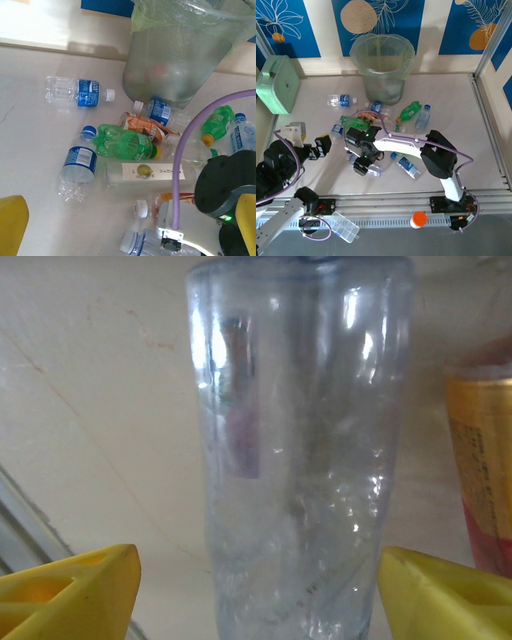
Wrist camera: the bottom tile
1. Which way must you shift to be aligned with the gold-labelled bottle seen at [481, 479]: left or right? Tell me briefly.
In this image, the gold-labelled bottle seen at [481, 479] sits on the gripper's right.
